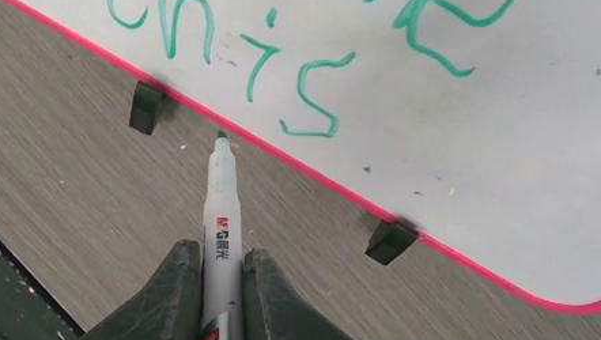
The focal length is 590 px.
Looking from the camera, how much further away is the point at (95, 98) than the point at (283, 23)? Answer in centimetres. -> 9.8 centimeters
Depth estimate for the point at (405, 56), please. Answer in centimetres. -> 21.4 centimeters
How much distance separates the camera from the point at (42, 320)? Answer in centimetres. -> 35.2 centimeters
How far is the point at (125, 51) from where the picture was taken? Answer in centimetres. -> 28.4 centimeters
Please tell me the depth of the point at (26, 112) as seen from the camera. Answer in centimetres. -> 32.9 centimeters
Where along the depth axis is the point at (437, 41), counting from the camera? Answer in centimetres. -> 20.4 centimeters
